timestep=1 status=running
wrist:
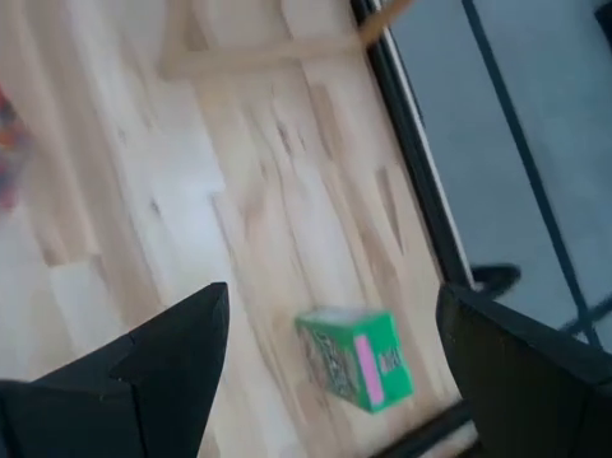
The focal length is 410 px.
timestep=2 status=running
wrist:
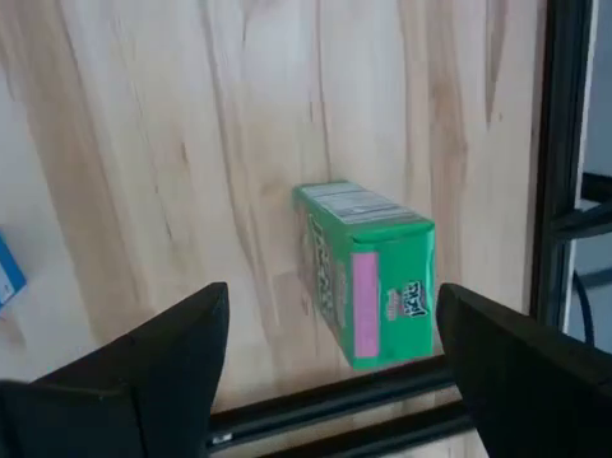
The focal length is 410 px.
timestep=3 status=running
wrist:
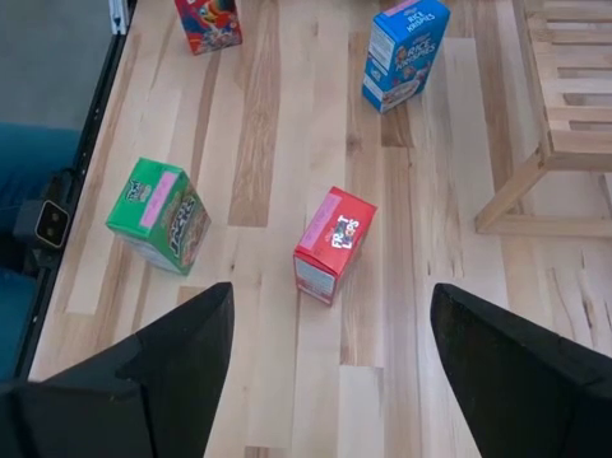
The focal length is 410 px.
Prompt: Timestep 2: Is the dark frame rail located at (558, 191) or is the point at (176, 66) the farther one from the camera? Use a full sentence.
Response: Between the dark frame rail located at (558, 191) and the point at (176, 66), the object deeper in the scene is the dark frame rail located at (558, 191).

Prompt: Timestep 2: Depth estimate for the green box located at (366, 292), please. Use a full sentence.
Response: The green box located at (366, 292) has a depth from the camera of 18.6cm.

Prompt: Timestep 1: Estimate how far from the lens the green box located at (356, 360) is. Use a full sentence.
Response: As far as I can tell, the green box located at (356, 360) is 32.6cm from the camera.

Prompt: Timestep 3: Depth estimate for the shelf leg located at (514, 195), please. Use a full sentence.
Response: The range from the camera to the shelf leg located at (514, 195) is 39.7cm.

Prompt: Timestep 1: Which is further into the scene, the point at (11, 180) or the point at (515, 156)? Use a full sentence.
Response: Checking the point at (11, 180) against the point at (515, 156), the farther from the camera turns out to be the point at (515, 156).

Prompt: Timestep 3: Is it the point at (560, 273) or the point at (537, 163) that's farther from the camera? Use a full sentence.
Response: Of the point at (560, 273) and the point at (537, 163), the one sitting further away is the point at (560, 273).

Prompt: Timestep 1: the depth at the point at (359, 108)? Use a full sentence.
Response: The distance between the lens and the point at (359, 108) is 50.7cm.

